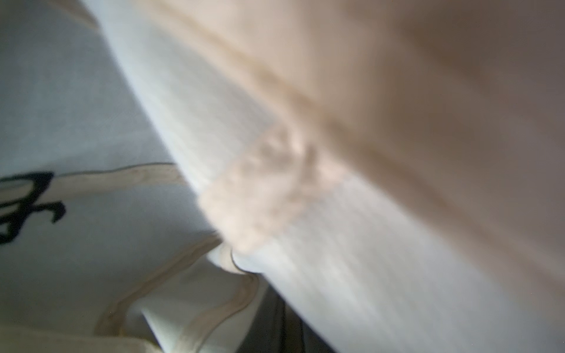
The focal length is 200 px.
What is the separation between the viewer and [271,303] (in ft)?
0.247

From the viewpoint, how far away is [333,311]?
0.073 metres

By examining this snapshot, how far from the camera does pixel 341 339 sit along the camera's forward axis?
59 mm

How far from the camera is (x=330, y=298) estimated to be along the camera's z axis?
0.076 metres

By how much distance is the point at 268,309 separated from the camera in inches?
2.89

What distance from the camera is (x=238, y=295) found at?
0.368ft
